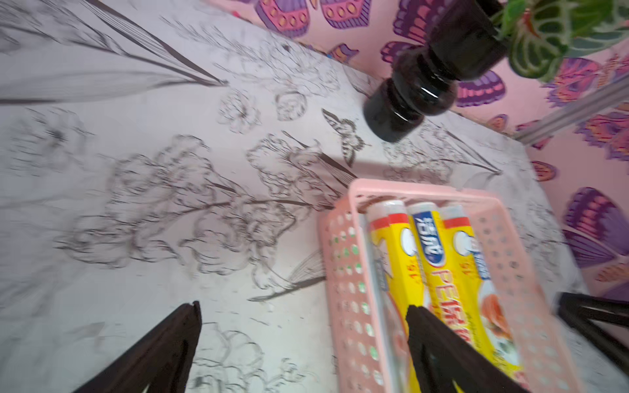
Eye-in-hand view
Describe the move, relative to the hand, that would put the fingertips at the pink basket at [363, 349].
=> Right 5.1 centimetres, down 10.9 centimetres, forward 4.9 centimetres
